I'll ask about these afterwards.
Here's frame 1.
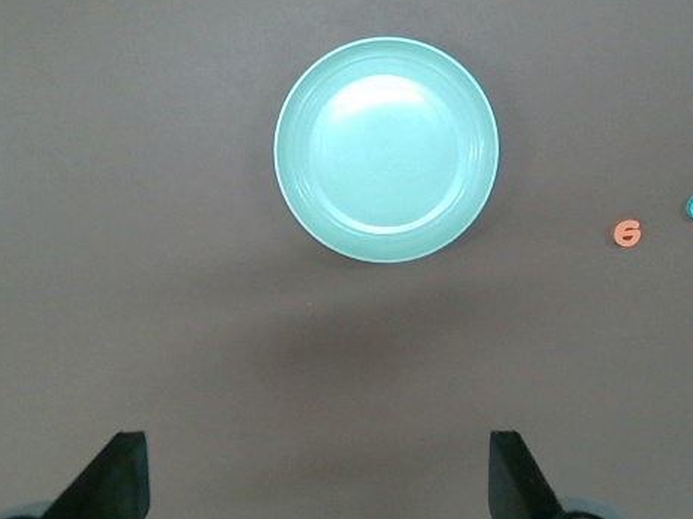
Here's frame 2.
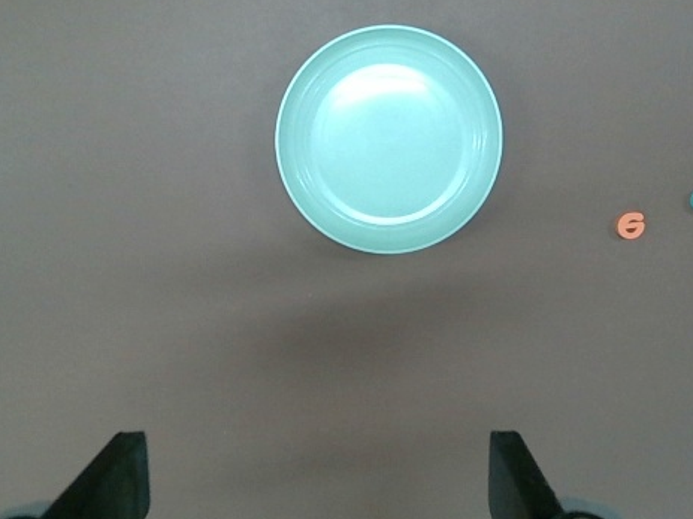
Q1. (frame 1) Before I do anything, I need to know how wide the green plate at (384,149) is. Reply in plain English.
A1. The green plate at (384,149): about 19.6 centimetres.

